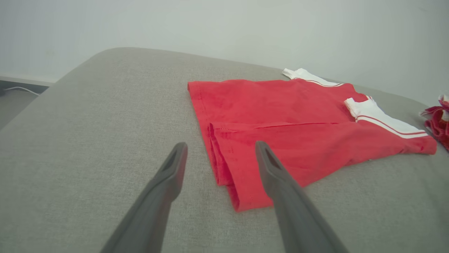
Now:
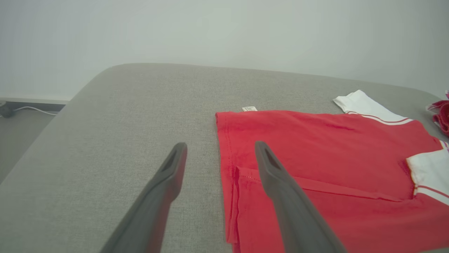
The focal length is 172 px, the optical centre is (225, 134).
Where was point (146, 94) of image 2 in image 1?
[143, 74]
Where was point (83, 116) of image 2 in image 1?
[75, 89]
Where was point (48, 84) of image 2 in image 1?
[41, 65]
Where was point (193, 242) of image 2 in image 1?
[180, 218]
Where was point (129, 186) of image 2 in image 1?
[117, 158]
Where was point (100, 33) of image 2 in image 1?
[100, 16]
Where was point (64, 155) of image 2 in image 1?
[51, 123]
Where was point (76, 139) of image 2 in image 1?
[65, 109]
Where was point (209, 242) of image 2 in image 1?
[198, 219]
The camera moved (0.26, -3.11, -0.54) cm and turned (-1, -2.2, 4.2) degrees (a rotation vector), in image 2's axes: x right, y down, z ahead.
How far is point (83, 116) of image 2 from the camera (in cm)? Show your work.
Same point in image 1: (75, 89)
Lens distortion: too large to triangulate
Depth by eye ≈ 29.2 cm
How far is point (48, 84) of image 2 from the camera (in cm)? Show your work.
Same point in image 1: (41, 65)
Lens distortion: too large to triangulate
Depth by eye ≈ 74.2 cm
